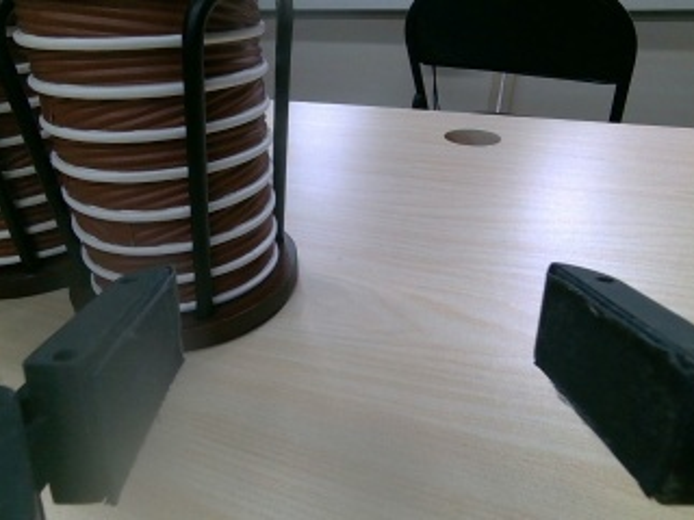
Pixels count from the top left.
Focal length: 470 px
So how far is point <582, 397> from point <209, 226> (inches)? 5.3 inches
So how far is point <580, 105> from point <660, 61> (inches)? 8.0 inches
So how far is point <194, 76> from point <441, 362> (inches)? 5.4 inches
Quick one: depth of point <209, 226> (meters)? 0.176 meters
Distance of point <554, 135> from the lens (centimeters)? 43.7 centimeters
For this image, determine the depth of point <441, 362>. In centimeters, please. 18.8 centimeters
